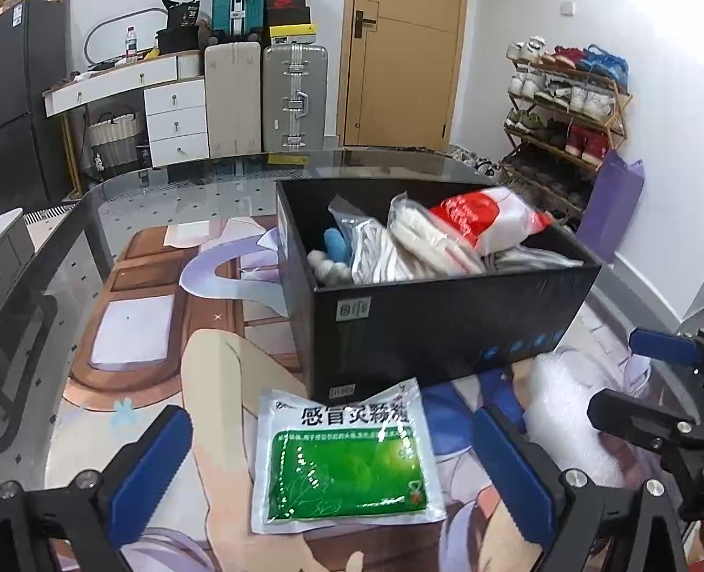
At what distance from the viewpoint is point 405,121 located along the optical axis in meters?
2.29

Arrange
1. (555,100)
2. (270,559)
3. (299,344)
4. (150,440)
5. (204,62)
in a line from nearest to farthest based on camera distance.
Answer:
1. (150,440)
2. (270,559)
3. (299,344)
4. (555,100)
5. (204,62)

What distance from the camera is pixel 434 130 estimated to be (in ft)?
7.83

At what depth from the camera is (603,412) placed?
0.349ft

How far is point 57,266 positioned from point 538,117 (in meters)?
1.99

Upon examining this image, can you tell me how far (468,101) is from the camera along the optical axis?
2.17 m

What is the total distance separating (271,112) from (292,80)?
0.22 metres

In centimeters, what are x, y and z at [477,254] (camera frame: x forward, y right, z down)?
(18.8, 7.5, -1.9)

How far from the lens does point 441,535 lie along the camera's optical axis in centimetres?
10.7

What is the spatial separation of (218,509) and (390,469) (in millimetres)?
75

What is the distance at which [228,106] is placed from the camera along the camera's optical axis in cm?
150.7

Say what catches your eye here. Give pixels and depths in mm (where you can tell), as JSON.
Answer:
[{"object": "shoe rack", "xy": [567, 114], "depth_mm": 1172}, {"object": "green-and-white packet", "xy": [348, 457], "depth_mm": 125}, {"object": "white foam sheet", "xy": [567, 422], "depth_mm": 132}, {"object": "black box", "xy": [448, 325], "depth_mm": 142}, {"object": "glass table", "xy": [37, 298]}, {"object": "red-and-white bag", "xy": [489, 219], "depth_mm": 184}]

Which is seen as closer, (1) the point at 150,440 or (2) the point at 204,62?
(1) the point at 150,440

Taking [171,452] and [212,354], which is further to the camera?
[212,354]

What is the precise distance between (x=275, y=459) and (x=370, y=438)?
0.137 feet

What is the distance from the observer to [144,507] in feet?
0.19

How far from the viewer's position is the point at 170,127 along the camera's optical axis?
4.823ft

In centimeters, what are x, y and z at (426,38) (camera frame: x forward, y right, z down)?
(188.7, 57.1, -181.4)
